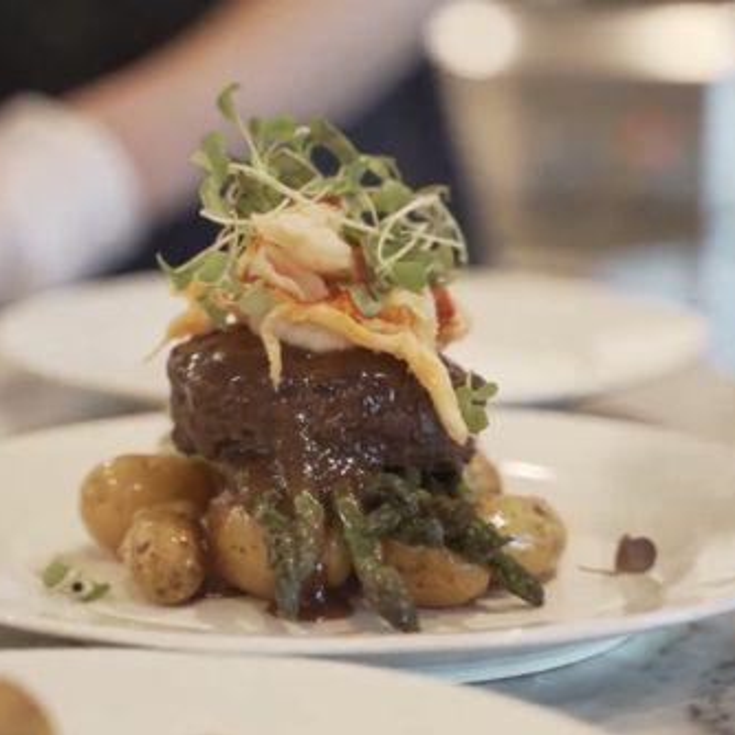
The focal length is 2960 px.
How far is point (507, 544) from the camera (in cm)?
82.1
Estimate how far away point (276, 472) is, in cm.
82.4
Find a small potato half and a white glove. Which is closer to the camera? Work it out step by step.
Small potato half: at (254, 551), depth ≈ 81.1 cm
White glove: at (1, 207), depth ≈ 133.4 cm
Compare the depths: 81.1 < 133.4
Closer to the camera: small potato half
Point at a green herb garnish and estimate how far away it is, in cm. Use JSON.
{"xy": [317, 183], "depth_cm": 85.6}
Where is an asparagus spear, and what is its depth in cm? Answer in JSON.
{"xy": [375, 568], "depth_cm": 79.3}
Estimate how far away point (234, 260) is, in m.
0.845
